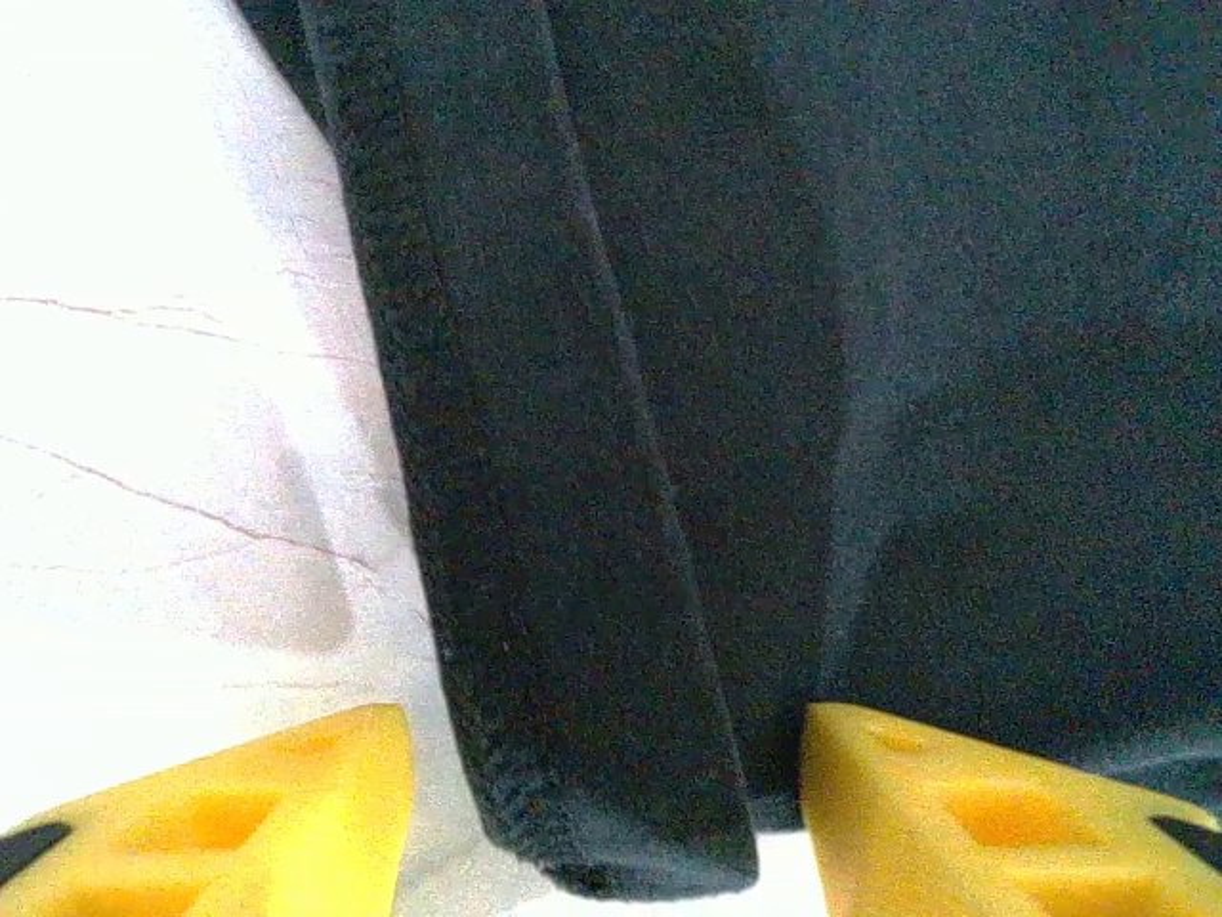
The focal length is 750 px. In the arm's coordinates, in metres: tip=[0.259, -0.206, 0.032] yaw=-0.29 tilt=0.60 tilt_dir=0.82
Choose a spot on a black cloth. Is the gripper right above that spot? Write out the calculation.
Black cloth: pixel (795, 319)
Spot straight below the gripper: (606, 744)
Error right in the picture ≈ 0.029 m
Error up in the picture ≈ 0.056 m
Picture right, in the arm's axes = (cos(yaw), sin(yaw)) = (cos(-0.29), sin(-0.29)) = (0.958, -0.286)
Picture up, in the arm's axes = (-sin(yaw), cos(yaw)) = (0.286, 0.958)
Move = error right × picture right + error up × picture up = 0.029 × (0.958, -0.286) + 0.056 × (0.286, 0.958) = (0.044, 0.045) m
Target = tip + move = (0.259, -0.206) + (0.044, 0.045) = (0.303, -0.161) m
Length of the move = √(0.044² + 0.045²) = 0.063 m
Lined up (within 0.02 m)? 0.063 ≥ 0.02, so no
